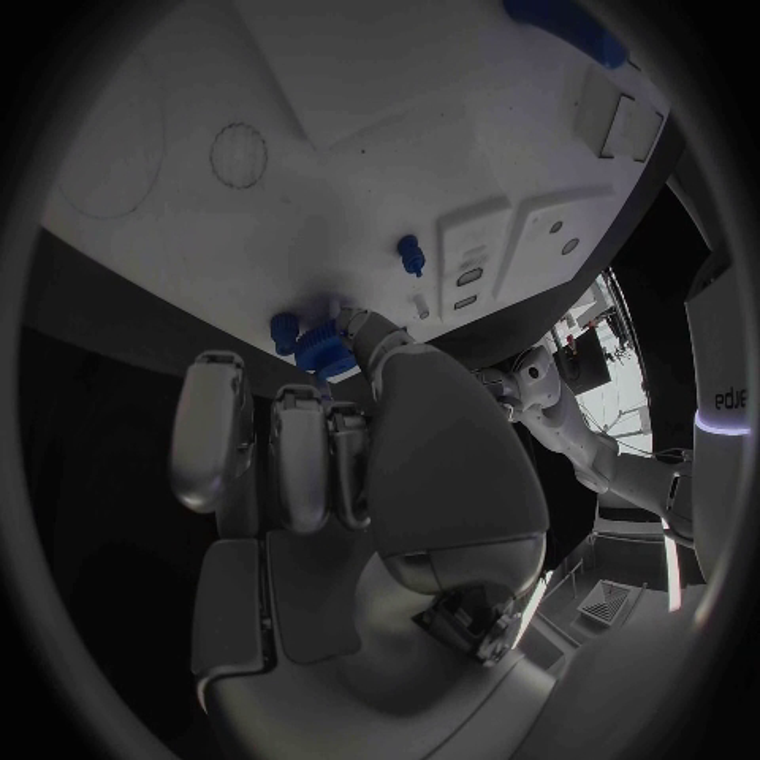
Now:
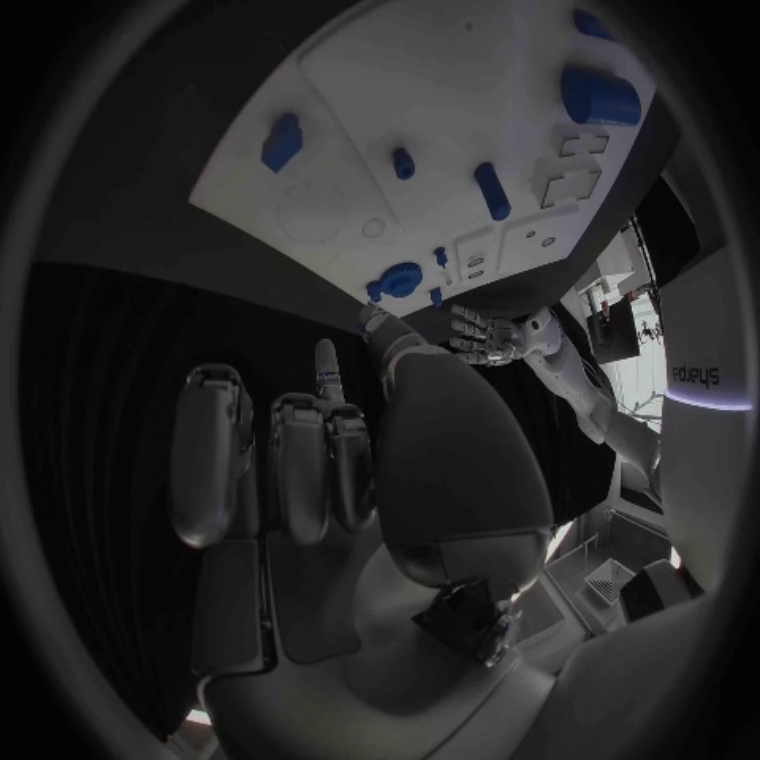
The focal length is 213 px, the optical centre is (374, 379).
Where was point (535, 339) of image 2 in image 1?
[533, 391]
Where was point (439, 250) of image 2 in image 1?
[407, 243]
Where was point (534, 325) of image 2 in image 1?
[532, 373]
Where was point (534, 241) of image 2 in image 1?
[554, 242]
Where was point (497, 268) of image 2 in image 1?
[496, 291]
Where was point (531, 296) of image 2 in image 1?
[518, 336]
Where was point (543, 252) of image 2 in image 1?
[555, 267]
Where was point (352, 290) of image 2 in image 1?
[248, 331]
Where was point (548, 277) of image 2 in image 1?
[544, 309]
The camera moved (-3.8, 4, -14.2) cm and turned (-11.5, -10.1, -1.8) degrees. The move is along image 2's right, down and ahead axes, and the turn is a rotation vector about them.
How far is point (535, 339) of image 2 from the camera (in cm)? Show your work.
Same point in image 1: (533, 391)
Lens distortion: too large to triangulate
Estimated depth ~ 37.8 cm
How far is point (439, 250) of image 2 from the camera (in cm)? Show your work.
Same point in image 1: (407, 243)
Lens distortion: too large to triangulate
Estimated depth ~ 24.1 cm
